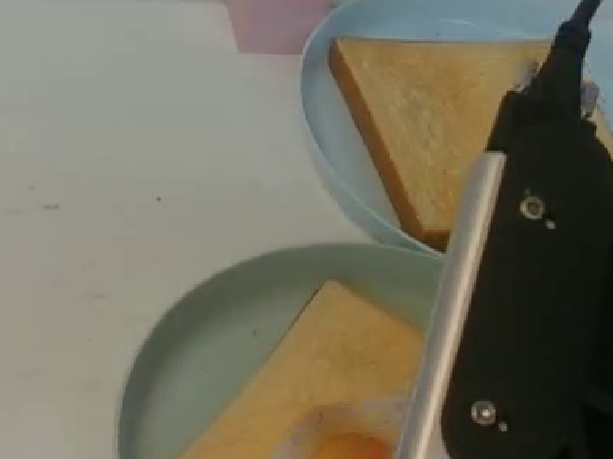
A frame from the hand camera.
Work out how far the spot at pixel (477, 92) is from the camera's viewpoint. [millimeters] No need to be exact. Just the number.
625
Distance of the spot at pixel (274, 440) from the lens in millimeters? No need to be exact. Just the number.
472
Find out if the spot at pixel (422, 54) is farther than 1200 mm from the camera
no
